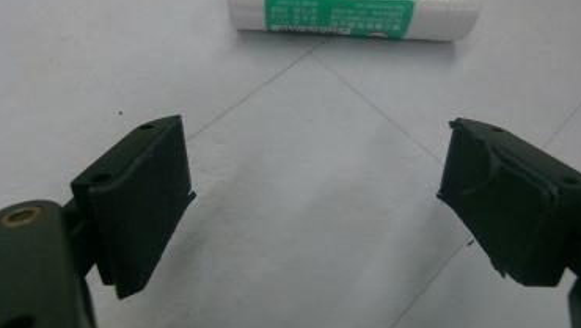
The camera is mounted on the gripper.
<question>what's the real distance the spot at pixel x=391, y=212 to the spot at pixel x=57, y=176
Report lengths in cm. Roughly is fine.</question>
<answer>approx 12 cm</answer>
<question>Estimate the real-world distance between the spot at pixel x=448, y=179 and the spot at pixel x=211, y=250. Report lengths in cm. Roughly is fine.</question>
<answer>I get 8 cm.</answer>
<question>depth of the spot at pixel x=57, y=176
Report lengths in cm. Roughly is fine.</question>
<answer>I'd estimate 12 cm.</answer>
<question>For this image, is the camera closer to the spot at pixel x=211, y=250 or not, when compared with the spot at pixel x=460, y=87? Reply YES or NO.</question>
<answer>YES</answer>
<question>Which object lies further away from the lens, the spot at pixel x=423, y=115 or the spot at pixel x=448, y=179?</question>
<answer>That's the spot at pixel x=423, y=115.</answer>
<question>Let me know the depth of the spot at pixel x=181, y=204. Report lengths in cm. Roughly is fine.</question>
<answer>The depth is 10 cm.</answer>
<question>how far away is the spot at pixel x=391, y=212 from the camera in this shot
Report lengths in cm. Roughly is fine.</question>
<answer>Close to 12 cm.</answer>
